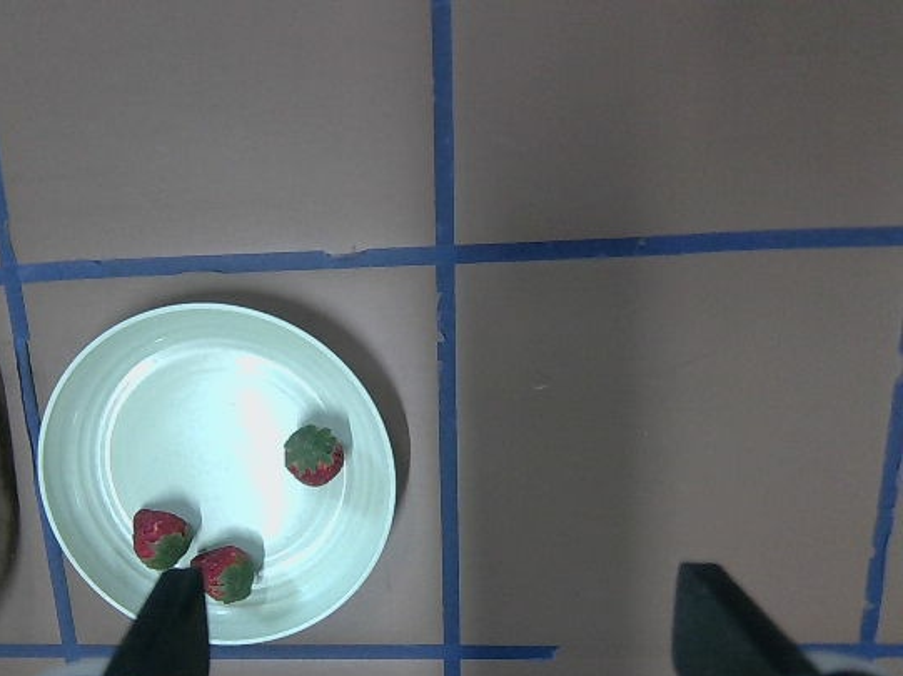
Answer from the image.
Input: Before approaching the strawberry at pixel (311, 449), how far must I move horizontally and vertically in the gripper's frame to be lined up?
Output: Left: 5.4 cm, down: 3.9 cm
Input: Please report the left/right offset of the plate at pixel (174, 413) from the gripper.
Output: Left: 13.2 cm
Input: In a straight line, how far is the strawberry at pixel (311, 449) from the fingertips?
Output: Around 25.2 cm
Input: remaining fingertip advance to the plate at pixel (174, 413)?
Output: Around 27.1 cm
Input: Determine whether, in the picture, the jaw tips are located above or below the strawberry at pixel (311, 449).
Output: Below
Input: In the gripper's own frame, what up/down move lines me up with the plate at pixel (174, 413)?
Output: Down: 2.6 cm
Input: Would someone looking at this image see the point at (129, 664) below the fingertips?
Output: Yes
